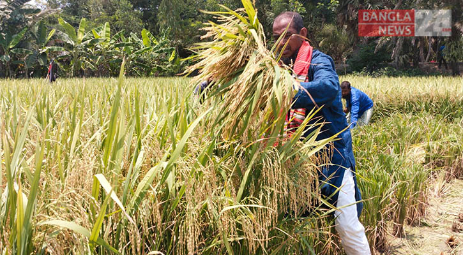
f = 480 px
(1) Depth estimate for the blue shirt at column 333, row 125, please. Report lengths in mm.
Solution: 3206 mm from the camera.
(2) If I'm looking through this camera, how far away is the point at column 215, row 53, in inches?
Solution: Depth: 116.2 in.
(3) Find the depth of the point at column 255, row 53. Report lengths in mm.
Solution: Depth: 2833 mm.
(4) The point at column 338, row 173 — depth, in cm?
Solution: It's about 323.4 cm away.
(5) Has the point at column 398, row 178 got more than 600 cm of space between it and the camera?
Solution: no
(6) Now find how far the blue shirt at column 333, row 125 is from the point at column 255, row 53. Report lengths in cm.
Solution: The distance is about 77.4 cm.
